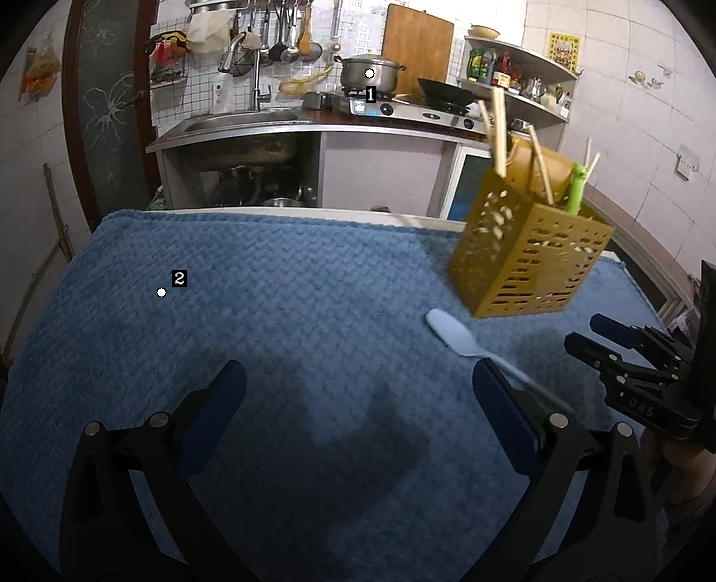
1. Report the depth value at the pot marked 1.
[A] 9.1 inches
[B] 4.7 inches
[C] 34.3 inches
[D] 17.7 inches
[C] 34.3 inches
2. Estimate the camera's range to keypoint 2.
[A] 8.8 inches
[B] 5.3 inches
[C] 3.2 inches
[A] 8.8 inches
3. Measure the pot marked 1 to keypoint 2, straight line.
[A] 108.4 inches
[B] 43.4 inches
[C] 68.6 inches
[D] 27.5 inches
[B] 43.4 inches
